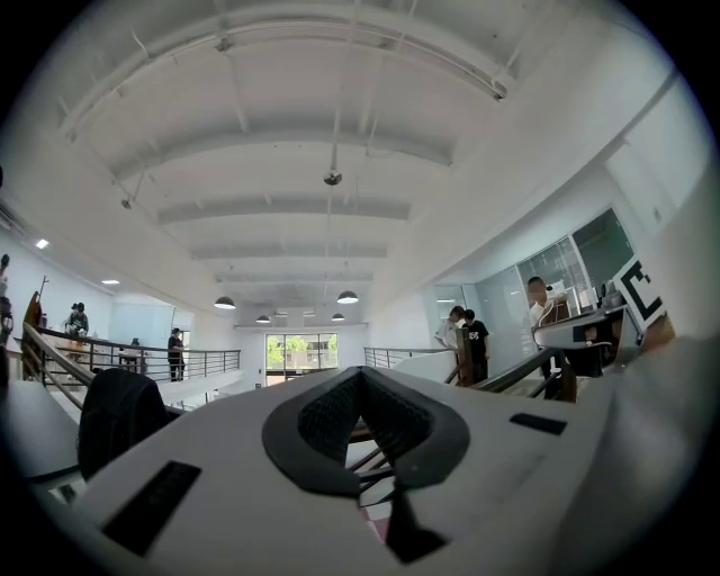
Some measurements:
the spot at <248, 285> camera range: 5.11m.
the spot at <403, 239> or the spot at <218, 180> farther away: The spot at <403, 239>.
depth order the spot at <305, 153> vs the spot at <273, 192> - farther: The spot at <273, 192>.
